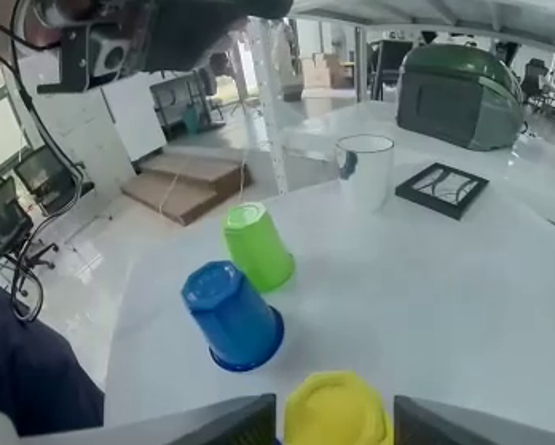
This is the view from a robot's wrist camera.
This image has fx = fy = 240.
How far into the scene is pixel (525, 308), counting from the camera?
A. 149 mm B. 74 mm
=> A. 149 mm
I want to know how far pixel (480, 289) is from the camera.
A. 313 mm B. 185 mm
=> B. 185 mm
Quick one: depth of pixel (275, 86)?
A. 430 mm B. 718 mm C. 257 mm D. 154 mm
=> B. 718 mm
